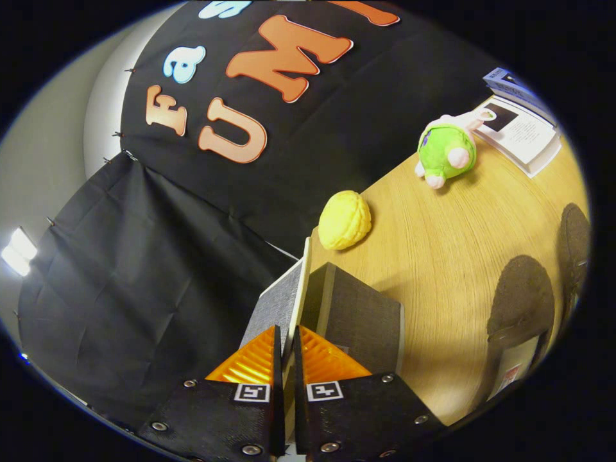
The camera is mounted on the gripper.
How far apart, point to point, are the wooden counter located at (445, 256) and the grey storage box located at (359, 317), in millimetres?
Approx. 190 millimetres
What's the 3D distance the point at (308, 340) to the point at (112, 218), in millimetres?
Approx. 1189 millimetres
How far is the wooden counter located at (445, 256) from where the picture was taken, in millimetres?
Approx. 282 millimetres
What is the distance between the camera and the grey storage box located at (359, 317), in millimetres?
Approx. 209 millimetres
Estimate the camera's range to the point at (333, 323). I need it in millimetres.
Approx. 183 millimetres
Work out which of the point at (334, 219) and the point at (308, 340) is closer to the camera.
The point at (308, 340)
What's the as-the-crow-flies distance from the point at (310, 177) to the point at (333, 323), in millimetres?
Approx. 707 millimetres
